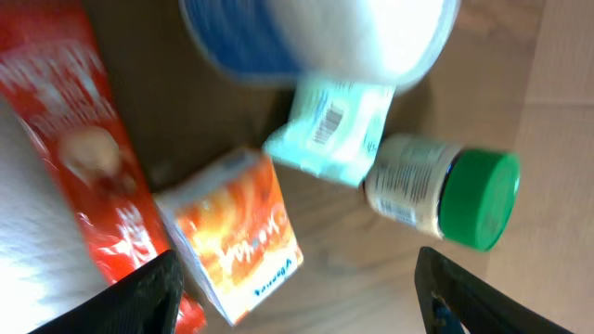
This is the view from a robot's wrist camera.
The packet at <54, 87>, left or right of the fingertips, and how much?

That's 0.078 m to the left.

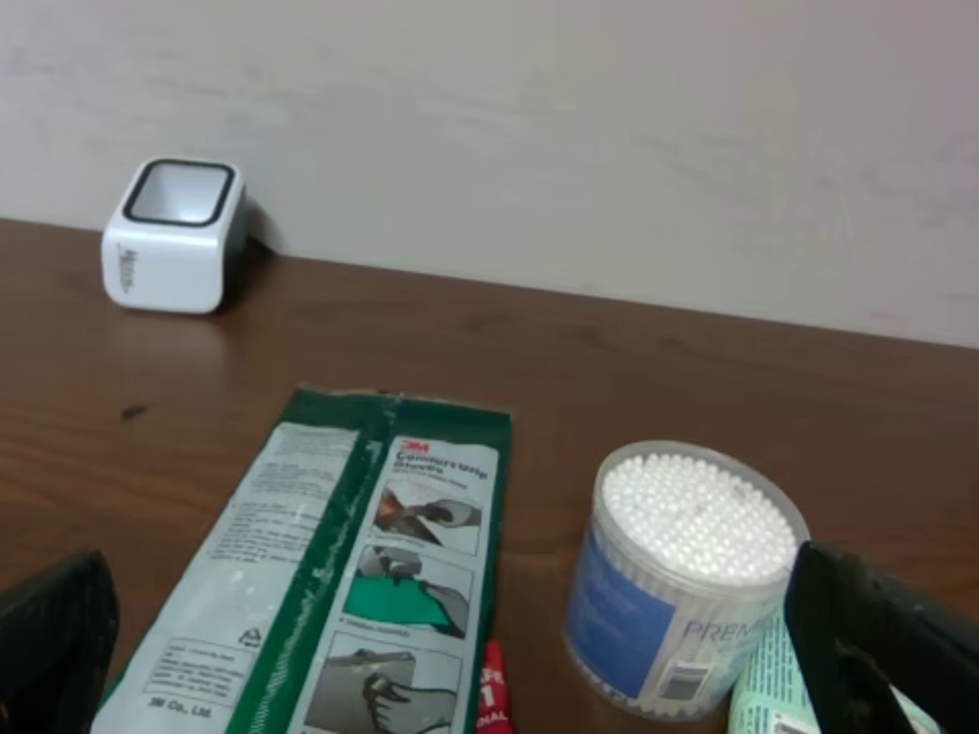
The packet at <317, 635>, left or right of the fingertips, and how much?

That's 0.049 m to the left.

